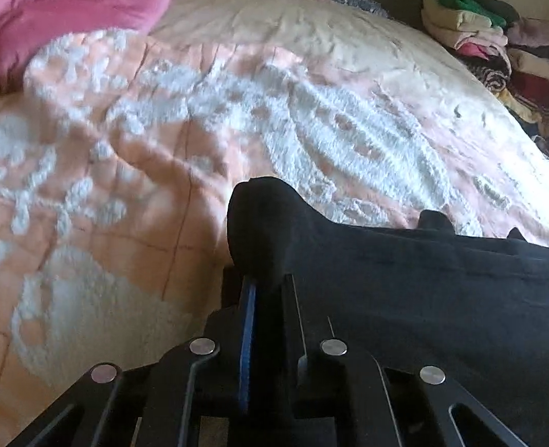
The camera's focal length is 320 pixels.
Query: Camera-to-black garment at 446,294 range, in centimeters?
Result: 17
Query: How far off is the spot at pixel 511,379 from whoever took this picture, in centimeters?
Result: 13
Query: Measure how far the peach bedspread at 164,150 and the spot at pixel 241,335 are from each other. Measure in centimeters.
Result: 17
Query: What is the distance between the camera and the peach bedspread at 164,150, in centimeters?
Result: 21
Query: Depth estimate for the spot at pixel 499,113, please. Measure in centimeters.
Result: 67
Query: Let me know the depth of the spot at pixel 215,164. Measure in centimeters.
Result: 21
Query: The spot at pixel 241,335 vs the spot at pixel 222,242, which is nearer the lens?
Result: spot at pixel 241,335
